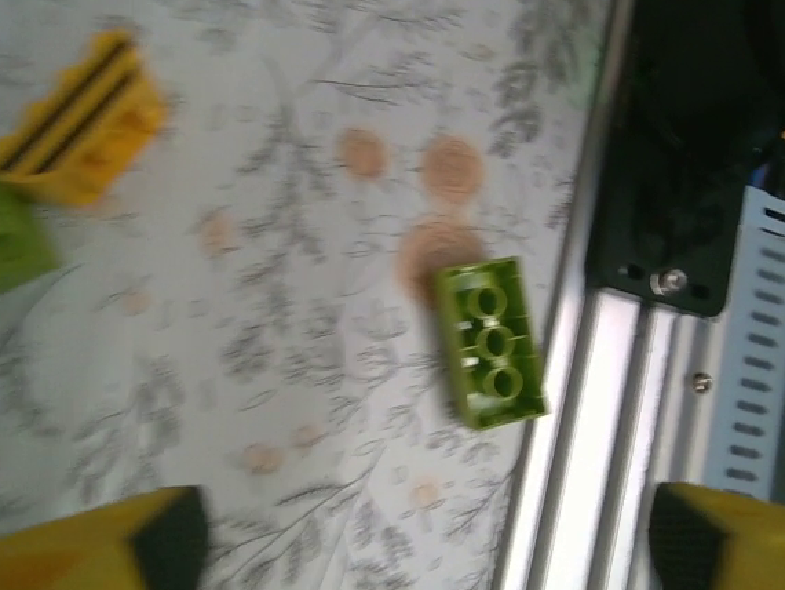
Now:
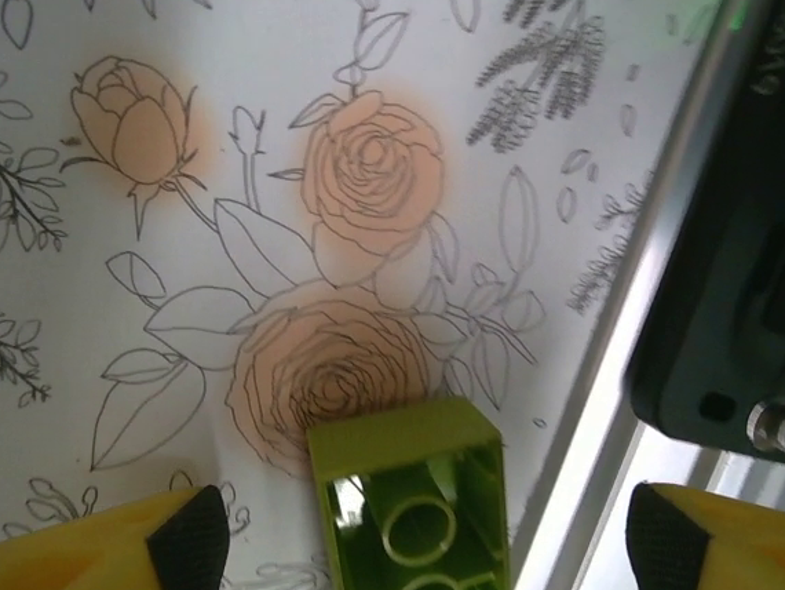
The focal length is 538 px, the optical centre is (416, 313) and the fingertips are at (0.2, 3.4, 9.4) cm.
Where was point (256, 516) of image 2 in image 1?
[408, 326]
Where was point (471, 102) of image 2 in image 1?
[488, 138]
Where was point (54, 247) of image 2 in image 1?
[330, 198]
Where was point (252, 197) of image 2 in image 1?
[403, 179]
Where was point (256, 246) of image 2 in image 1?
[405, 198]
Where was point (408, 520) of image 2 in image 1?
[483, 297]
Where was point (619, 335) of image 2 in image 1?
[576, 242]
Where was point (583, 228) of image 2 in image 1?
[547, 190]
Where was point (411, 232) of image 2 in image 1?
[468, 192]
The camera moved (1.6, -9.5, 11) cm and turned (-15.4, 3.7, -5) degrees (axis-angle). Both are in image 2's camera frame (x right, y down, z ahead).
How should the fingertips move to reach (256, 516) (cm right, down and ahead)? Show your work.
In image 1: (408, 326)
Lens distortion: small
Without the rotation = (408, 326) rotated by (15.4, -3.7, 5) degrees = (378, 176)
Shift in y = 176 - 516 = -340 px
Pixels from centre = 176 - 313 = -137 px
Depth = (focal length × move down - pixels from centre × move ahead) / shift = (538 × (-9.5) - (-137) × 11) / (-340) = (-5111 - (-1507)) / (-340) = -3604 / (-340) = 10.6 cm
Right of the camera = (x - centre x) × depth / focal length = (256 - 416) × 10.6 / 538 = -3.2 cm
Down from the camera = (y - centre y) × depth / focal length = (516 - 313) × 10.6 / 538 = 4.0 cm
From the fingertips = (right, down, depth) - fingertips = (-3.2, 4.0, 10.6) - (0.2, 3.4, 9.4) = (-3.4, 0.6, 1.2) cm
Between the fingers? maybe
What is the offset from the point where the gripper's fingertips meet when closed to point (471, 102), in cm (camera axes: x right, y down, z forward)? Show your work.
In image 1: (488, 138)
Lens distortion: small
Without the rotation = (488, 138) rotated by (15.4, -3.7, 5) degrees = (484, -33)
Shift in y = -33 - 102 = -135 px
Pixels from centre = -33 - 313 = -346 px
Depth = (focal length × move down - pixels from centre × move ahead) / shift = (538 × (-9.5) - (-346) × 11) / (-135) = (-5111 - (-3806)) / (-135) = -1305 / (-135) = 9.7 cm
Right of the camera = (x - centre x) × depth / focal length = (471 - 416) × 9.7 / 538 = 1.0 cm
Down from the camera = (y - centre y) × depth / focal length = (102 - 313) × 9.7 / 538 = -3.8 cm
From the fingertips = (right, down, depth) - fingertips = (1.0, -3.8, 9.7) - (0.2, 3.4, 9.4) = (0.8, -7.2, 0.3) cm
Between the fingers? no
